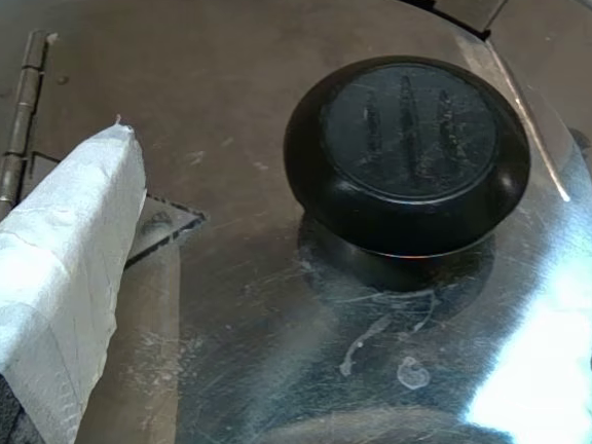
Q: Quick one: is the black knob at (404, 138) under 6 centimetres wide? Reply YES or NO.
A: YES
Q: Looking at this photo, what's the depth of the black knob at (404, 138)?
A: 11.6 centimetres
